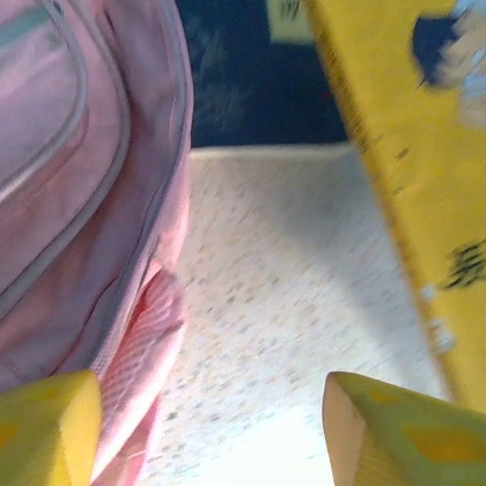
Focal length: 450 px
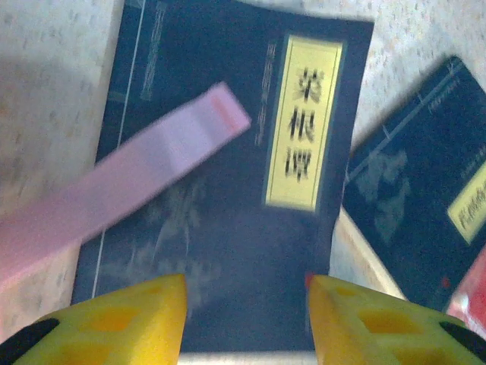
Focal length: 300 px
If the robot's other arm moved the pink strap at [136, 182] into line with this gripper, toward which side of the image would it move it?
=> right
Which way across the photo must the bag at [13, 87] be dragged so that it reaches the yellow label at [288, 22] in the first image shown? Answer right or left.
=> right
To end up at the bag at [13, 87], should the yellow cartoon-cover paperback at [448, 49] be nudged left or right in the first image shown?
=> left
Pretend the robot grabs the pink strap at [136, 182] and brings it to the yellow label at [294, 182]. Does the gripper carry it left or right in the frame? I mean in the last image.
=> right
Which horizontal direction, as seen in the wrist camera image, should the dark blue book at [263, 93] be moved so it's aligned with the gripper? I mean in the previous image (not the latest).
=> left
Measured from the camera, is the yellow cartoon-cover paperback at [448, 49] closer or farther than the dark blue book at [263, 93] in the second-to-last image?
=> closer
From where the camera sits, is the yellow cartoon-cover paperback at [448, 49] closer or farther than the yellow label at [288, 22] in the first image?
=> closer
